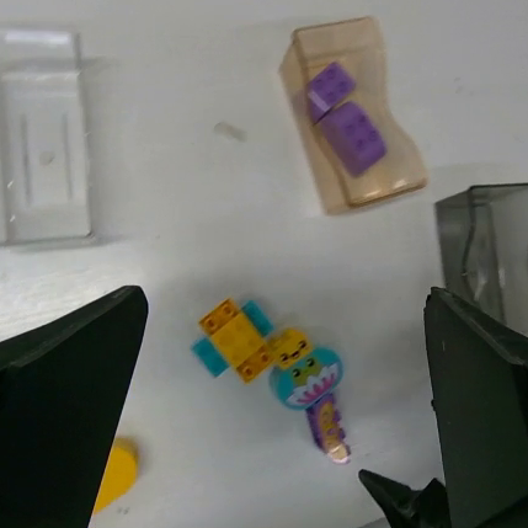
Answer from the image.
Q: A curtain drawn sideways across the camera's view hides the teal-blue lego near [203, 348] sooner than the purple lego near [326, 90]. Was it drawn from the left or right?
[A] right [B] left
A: [B]
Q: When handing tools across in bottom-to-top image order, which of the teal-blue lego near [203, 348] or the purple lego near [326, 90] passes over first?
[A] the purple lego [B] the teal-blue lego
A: [B]
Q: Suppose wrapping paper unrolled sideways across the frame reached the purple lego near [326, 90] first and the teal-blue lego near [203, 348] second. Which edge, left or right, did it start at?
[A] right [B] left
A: [A]
